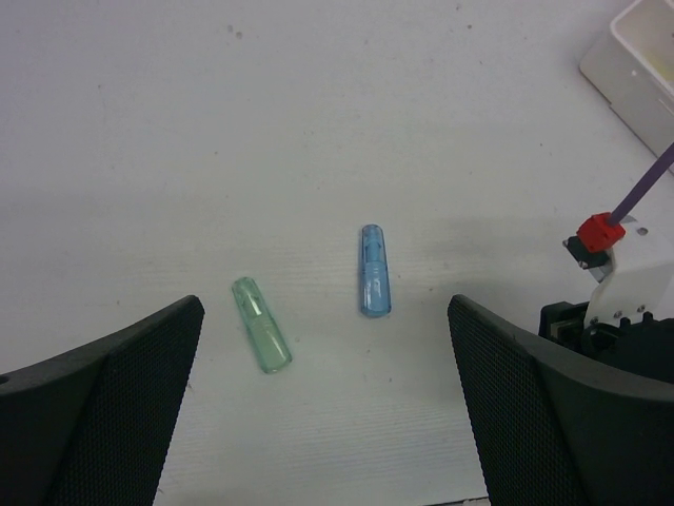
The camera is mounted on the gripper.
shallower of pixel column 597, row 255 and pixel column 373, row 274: Pixel column 597, row 255
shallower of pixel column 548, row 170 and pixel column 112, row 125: Pixel column 112, row 125
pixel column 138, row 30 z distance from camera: 0.398 meters
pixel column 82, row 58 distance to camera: 0.382 meters
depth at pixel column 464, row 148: 0.433 meters
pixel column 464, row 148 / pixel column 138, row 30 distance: 0.348 meters
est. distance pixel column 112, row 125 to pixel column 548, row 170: 0.443 meters
